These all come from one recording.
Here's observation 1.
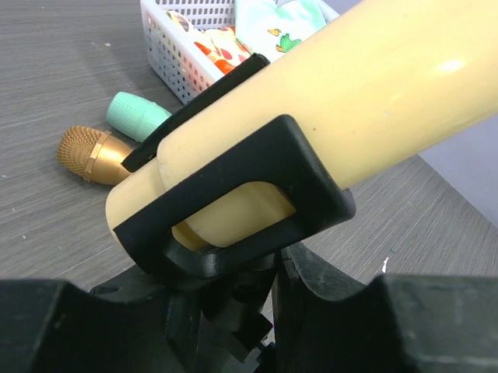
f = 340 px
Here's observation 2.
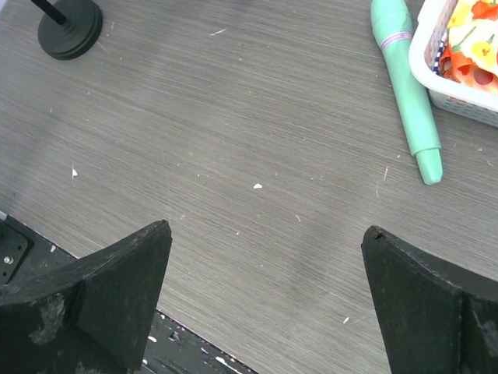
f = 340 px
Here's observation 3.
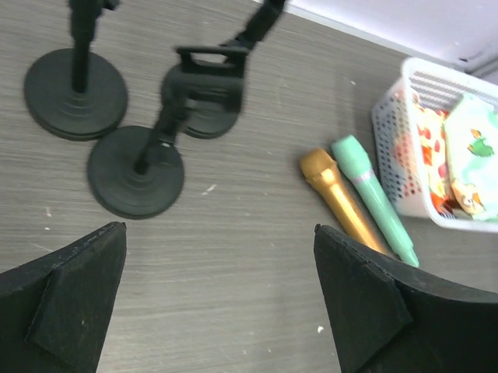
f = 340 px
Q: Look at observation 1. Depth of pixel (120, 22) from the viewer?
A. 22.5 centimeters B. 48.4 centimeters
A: B.
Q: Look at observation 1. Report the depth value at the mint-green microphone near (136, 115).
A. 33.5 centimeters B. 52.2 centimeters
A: A.
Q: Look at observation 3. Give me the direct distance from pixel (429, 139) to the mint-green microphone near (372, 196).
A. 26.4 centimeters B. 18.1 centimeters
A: B.
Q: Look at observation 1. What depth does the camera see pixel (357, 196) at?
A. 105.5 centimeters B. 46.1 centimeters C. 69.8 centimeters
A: B.
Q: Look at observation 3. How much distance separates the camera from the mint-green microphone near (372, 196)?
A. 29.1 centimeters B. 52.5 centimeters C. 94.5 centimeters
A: B.
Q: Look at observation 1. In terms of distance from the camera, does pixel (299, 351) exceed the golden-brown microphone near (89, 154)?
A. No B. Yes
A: A.
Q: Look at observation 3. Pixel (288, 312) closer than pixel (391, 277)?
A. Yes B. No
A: B.
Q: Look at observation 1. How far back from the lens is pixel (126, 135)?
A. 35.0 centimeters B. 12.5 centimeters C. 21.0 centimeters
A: A.
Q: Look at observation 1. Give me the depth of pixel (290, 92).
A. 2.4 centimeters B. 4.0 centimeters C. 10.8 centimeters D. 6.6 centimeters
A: D.
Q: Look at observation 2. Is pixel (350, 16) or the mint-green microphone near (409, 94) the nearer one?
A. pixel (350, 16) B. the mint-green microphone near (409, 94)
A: B.
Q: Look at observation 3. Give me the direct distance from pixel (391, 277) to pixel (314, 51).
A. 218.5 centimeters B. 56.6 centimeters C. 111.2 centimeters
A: B.
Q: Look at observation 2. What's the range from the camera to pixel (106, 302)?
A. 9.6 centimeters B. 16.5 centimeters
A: A.
